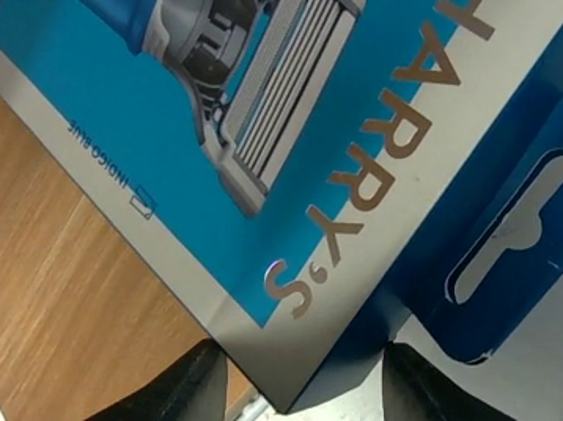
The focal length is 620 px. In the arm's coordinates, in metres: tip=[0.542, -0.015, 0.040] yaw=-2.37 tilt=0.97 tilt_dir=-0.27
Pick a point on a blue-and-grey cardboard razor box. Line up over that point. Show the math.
Blue-and-grey cardboard razor box: pixel (310, 96)
Where the gripper would land: (292, 346)
Gap right in the image ~ 0.019 m
Gap up in the image ~ 0.054 m
Image right, in the arm's axes = (cos(yaw), sin(yaw)) = (cos(-2.37), sin(-2.37)) = (-0.717, -0.697)
Image up, in the arm's axes = (-sin(yaw), cos(yaw)) = (0.697, -0.717)
Move = gap right * image right + gap up * image up = 0.019 * (-0.717, -0.697) + 0.054 * (0.697, -0.717) = (0.024, -0.052) m
Target = tip + move = (0.542, -0.015) + (0.024, -0.052) = (0.566, -0.067) m
Distance to move = sqrt(0.024**2 + (-0.052)**2) = 0.057 m
Lined up before moving (within 0.02 m)? 0.057 >= 0.02, so no
